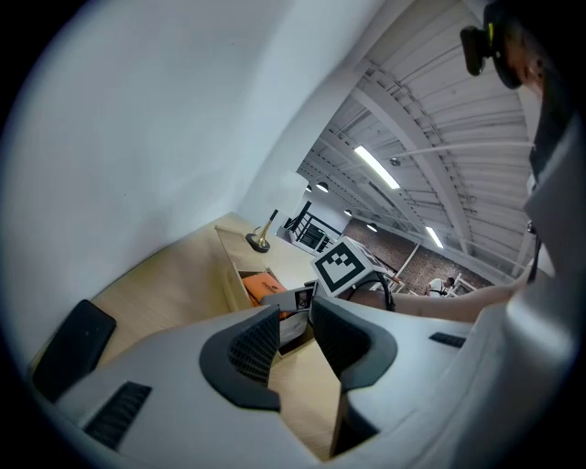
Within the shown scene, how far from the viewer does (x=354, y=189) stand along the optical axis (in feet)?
15.169

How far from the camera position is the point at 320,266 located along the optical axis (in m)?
0.194

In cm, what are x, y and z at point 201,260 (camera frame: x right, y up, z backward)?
(-27.2, -7.8, -35.7)

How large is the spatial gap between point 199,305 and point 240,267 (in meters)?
0.126

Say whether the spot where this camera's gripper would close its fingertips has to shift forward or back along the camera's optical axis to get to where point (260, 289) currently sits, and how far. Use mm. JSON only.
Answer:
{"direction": "forward", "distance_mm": 148}

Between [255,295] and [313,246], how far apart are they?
388.7cm

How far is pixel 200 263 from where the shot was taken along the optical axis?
342 mm

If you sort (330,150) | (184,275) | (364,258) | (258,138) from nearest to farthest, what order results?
(364,258), (184,275), (258,138), (330,150)

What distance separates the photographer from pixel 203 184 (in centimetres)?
36.3

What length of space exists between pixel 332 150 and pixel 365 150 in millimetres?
2030

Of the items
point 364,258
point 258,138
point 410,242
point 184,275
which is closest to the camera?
point 364,258

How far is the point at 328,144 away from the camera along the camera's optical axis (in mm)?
3119

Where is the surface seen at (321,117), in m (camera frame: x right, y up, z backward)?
(0.248, 1.069, -1.036)

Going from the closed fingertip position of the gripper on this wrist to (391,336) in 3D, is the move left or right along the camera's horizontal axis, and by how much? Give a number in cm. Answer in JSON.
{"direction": "right", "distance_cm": 3.8}

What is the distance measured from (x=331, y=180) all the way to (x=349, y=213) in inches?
54.07

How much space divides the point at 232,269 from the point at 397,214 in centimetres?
572.7

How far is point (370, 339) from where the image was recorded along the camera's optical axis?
0.170 ft

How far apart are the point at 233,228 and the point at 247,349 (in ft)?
2.245

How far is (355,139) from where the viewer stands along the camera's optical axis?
2679 millimetres

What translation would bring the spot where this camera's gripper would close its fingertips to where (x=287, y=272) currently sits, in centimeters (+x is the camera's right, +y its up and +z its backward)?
(-3.8, -12.0, -49.4)

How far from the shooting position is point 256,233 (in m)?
0.808

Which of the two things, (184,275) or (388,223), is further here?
(388,223)

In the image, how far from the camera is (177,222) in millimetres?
316

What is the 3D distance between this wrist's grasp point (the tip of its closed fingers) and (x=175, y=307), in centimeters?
26.6

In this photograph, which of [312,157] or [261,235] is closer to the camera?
[261,235]

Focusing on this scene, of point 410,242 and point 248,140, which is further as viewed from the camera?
point 410,242

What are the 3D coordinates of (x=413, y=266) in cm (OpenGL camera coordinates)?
(425.3, -115.5, -399.6)
